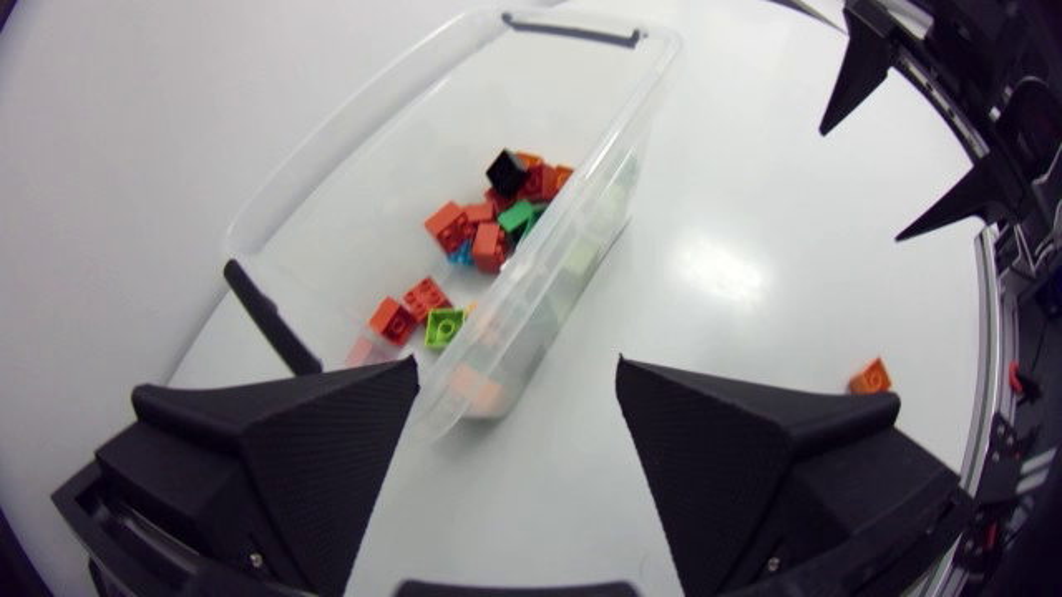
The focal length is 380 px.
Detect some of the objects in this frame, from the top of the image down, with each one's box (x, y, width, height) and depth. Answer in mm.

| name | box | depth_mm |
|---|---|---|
| clear plastic bin | [226, 8, 454, 430] | 252 |
| black toy brick | [486, 149, 42, 48] | 330 |
| red toy brick | [516, 164, 27, 35] | 334 |
| lime green toy brick | [496, 199, 38, 35] | 319 |
| orange toy brick | [425, 201, 48, 53] | 329 |
| orange toy brick | [463, 201, 33, 25] | 333 |
| orange toy brick | [471, 222, 35, 52] | 313 |
| blue toy brick | [446, 240, 27, 25] | 336 |
| orange toy brick | [403, 277, 48, 46] | 314 |
| orange toy brick | [368, 297, 49, 50] | 302 |
| lime green toy brick | [425, 308, 41, 42] | 293 |

